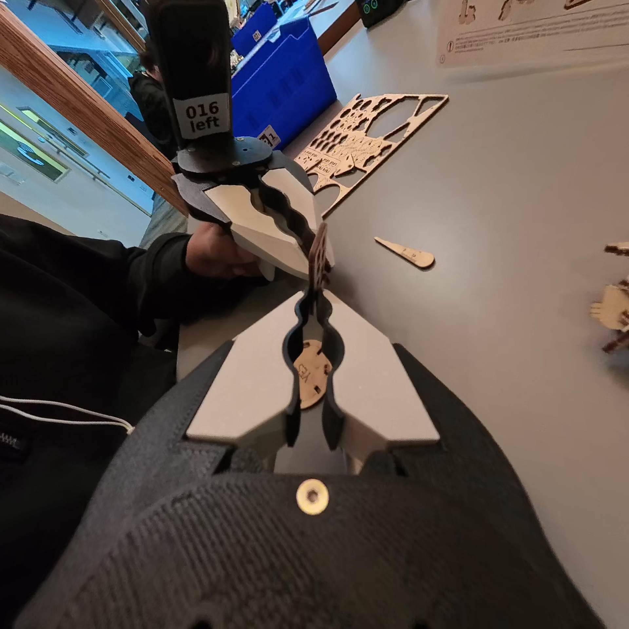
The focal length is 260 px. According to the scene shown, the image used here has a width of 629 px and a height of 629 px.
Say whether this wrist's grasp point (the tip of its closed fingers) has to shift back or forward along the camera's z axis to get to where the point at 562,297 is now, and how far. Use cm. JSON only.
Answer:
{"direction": "back", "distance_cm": 2.1}

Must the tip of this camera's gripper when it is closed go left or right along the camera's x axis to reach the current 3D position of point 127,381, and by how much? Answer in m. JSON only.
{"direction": "left", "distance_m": 0.189}

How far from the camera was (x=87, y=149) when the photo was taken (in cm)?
437.0

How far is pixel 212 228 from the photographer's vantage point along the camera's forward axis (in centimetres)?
23.6

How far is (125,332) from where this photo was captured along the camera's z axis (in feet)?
1.017

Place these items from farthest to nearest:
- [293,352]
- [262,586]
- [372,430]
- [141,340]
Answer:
[141,340]
[293,352]
[372,430]
[262,586]

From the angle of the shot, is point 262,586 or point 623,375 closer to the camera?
point 262,586

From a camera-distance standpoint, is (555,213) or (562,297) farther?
(555,213)

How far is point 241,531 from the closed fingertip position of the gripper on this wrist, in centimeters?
12.0

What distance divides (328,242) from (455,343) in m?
0.095

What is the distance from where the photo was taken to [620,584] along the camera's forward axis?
0.085m

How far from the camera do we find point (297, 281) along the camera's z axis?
25.9 cm

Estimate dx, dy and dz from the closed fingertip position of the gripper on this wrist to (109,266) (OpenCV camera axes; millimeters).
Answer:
(-256, -45, 178)

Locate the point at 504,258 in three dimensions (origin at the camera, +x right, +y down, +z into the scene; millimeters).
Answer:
(113, -33, 157)

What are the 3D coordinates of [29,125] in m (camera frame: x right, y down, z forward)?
(-3.900, -2.587, 3.609)

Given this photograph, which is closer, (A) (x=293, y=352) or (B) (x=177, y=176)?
(A) (x=293, y=352)

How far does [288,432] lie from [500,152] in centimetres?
24.3

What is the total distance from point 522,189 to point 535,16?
0.490 feet

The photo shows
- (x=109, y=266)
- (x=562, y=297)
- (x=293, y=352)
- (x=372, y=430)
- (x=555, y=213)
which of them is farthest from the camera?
(x=109, y=266)

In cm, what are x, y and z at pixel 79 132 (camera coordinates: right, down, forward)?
(-401.2, -311.1, 450.4)

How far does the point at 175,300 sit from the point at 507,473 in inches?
13.46

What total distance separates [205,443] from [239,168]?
7.55 inches

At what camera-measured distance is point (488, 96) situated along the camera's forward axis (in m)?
0.232

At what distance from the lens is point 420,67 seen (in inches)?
12.85

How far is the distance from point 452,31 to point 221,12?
0.228m

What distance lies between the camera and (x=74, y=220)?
339.3 centimetres

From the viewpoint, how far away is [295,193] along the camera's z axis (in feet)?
0.596
